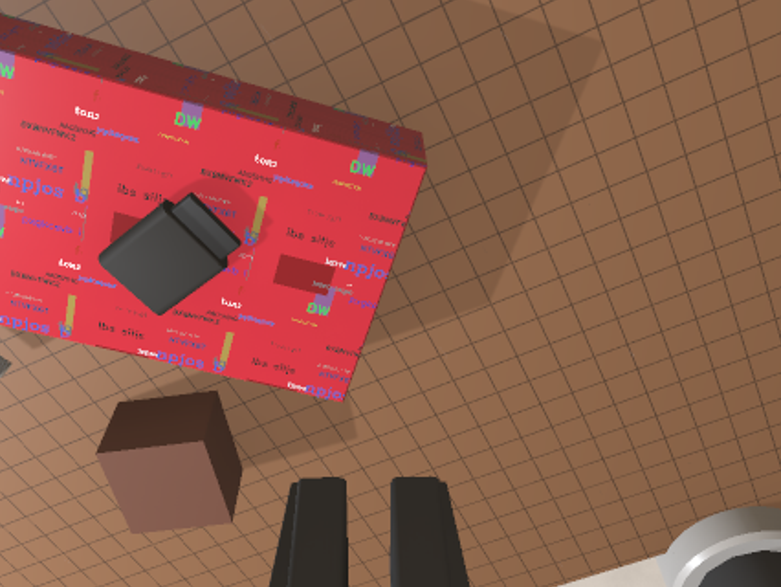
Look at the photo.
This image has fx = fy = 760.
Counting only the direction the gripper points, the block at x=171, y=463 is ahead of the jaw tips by 7.1 inches.
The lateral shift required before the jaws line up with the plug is 2.9 inches to the left.
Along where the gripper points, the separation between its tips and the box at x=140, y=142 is 7.1 inches.
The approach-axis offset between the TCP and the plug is 6.7 inches.
